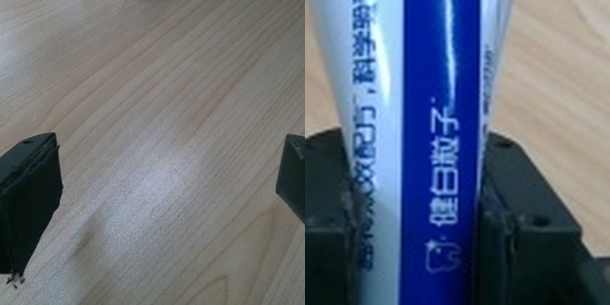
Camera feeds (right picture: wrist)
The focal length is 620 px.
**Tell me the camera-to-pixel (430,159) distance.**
around 84 millimetres

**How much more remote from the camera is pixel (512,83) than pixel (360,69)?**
around 295 millimetres

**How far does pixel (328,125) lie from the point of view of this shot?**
around 342 millimetres

